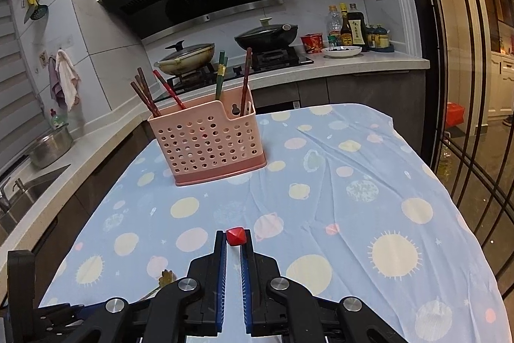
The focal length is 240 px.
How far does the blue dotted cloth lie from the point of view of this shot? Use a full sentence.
The camera sees the blue dotted cloth at a depth of 29.2 centimetres.

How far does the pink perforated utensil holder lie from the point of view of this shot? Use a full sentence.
The camera sees the pink perforated utensil holder at a depth of 40.8 centimetres.

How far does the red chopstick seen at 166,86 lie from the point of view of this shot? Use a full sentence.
The camera sees the red chopstick seen at 166,86 at a depth of 41.0 centimetres.

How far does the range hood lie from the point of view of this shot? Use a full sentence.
The camera sees the range hood at a depth of 96.7 centimetres.

